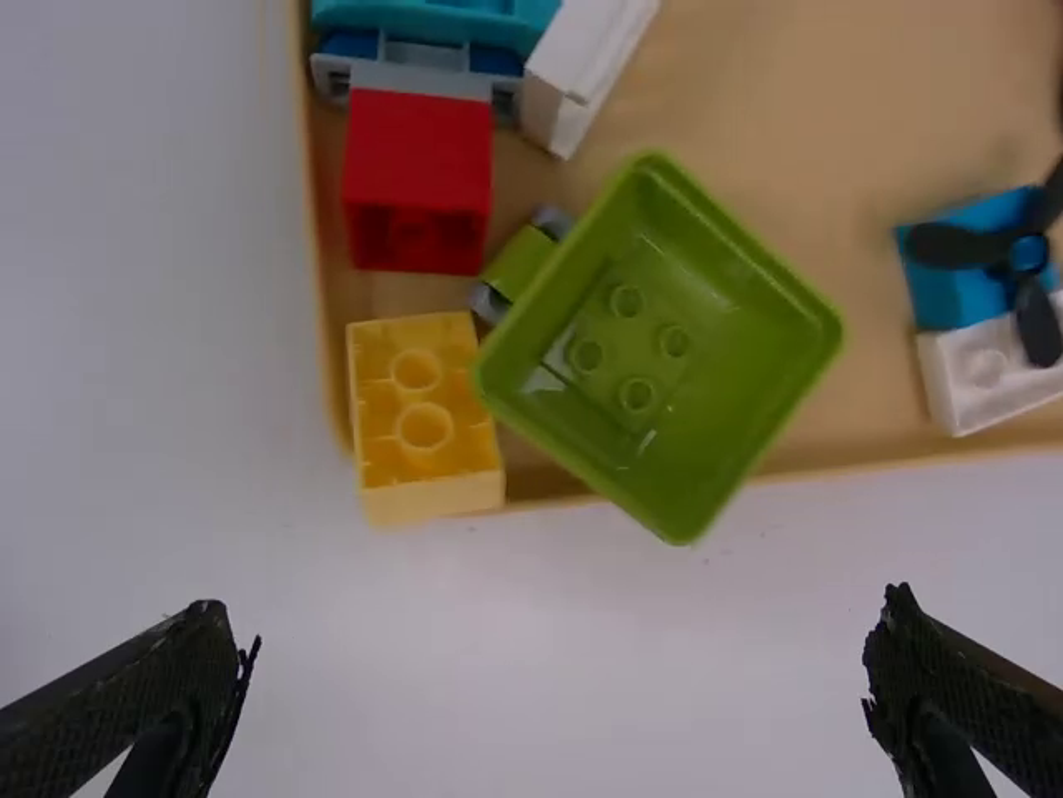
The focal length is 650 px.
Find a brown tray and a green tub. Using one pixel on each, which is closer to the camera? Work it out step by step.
Brown tray: at (864, 100), depth ≈ 19.0 cm
Green tub: at (656, 349), depth ≈ 16.5 cm
Compare the depths: 16.5 < 19.0
Closer: green tub
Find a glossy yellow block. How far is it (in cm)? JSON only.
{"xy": [427, 401], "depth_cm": 15.3}
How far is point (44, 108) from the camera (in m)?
0.155
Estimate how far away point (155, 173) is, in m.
0.161
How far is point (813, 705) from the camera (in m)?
0.215
